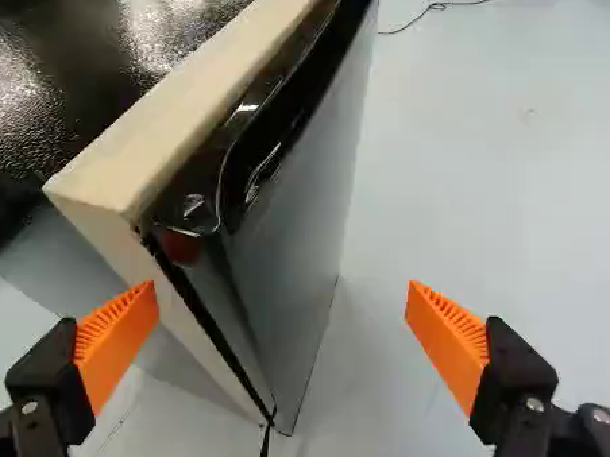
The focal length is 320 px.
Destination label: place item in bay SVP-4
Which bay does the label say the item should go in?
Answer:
The item should go in bay SVP-4.
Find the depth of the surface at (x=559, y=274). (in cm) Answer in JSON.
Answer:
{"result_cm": 102.2}
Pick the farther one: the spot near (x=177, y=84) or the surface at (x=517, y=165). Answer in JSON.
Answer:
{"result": "surface at (x=517, y=165)"}
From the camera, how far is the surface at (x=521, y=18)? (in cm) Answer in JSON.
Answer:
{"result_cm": 218.3}
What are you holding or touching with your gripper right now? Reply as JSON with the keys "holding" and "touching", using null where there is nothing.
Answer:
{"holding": null, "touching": null}
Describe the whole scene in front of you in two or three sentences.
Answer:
A boxy object with a cream edge, a glossy black strip and a flat grey side stands on a pale surface. A dark, shiny, textured surface is at the top left, and a thin dark cord is at the top. Two orange gripper fingers with black mounts reach in from the left and right.
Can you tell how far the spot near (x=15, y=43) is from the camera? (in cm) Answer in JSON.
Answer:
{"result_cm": 24.1}
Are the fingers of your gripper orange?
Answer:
Yes, they are orange.
